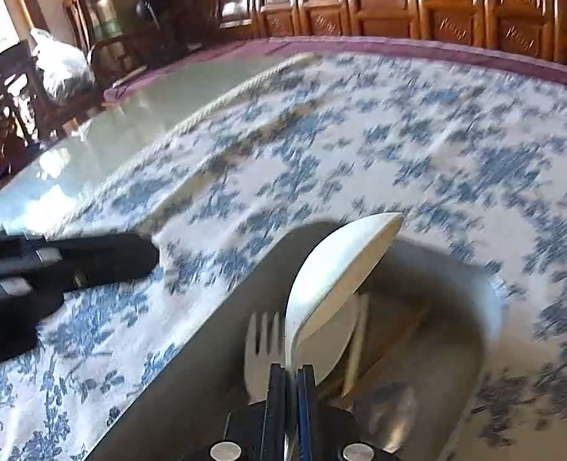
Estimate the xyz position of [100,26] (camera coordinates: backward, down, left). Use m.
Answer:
(-1.577, -1.062, 0.912)

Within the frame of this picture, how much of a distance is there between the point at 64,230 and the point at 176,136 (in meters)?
0.200

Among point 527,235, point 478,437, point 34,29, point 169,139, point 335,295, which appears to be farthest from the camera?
point 34,29

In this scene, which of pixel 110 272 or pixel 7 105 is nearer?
pixel 110 272

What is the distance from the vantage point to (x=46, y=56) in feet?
5.092

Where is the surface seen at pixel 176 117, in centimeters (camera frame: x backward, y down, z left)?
(-58.1, -18.5, 17.1)

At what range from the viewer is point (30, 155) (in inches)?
40.48

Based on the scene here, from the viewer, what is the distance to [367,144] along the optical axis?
0.377m

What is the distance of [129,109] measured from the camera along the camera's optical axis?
0.717m

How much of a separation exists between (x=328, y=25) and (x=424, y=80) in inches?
38.63

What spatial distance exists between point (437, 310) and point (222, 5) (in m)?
1.801

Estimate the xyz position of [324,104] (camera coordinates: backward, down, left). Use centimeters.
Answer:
(-48.0, -16.6, -5.2)

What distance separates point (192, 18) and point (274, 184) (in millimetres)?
1779

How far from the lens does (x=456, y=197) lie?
0.288 meters

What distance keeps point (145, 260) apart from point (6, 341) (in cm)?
7.7

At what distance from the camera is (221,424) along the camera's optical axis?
0.624 feet

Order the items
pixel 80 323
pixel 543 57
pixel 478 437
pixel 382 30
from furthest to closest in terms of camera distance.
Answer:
1. pixel 382 30
2. pixel 543 57
3. pixel 80 323
4. pixel 478 437

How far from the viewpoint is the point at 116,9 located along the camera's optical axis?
1.504 metres

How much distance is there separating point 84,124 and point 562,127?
2.853 ft

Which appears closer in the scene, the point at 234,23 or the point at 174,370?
the point at 174,370

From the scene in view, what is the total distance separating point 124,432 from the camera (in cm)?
14.3

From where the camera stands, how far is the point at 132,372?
225 millimetres

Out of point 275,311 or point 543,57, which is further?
point 543,57
